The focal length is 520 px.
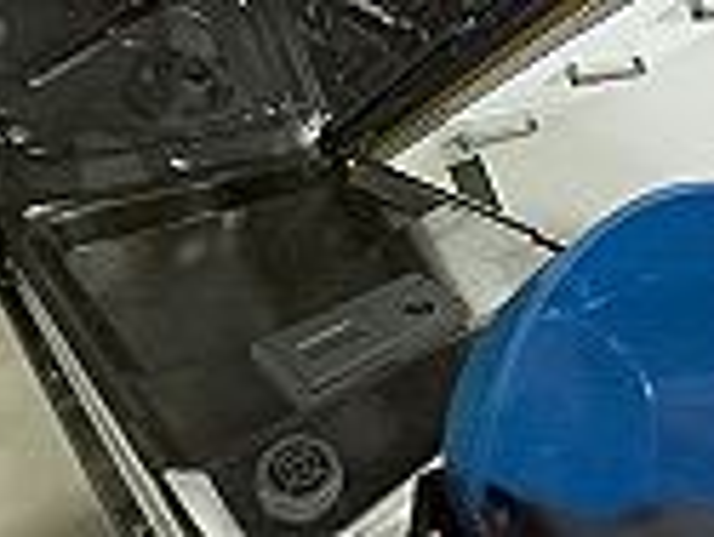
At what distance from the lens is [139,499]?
1.182ft

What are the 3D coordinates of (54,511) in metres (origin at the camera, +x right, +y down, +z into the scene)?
(-0.453, 0.364, 0.782)

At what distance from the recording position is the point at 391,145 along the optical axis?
873mm

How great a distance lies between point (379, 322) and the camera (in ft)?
1.62

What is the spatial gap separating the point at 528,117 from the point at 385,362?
762 mm

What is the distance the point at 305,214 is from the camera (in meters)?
0.75

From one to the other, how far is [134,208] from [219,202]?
0.375 feet

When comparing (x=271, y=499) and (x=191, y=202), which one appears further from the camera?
(x=191, y=202)

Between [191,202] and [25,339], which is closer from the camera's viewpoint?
[25,339]

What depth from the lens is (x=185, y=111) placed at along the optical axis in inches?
33.66

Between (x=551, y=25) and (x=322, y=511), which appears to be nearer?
(x=322, y=511)

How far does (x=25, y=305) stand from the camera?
0.54 m

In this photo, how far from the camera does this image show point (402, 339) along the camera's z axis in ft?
1.55

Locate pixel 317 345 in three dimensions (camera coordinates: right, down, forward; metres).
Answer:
(-0.036, 0.069, 0.462)

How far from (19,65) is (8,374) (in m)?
0.45

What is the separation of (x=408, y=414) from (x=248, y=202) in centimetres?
48.1

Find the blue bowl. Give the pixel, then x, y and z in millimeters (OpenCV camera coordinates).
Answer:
(659, 374), at (131, 46, 222)

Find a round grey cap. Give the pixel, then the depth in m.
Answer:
[299,477], 0.327 m

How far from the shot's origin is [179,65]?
0.87 metres
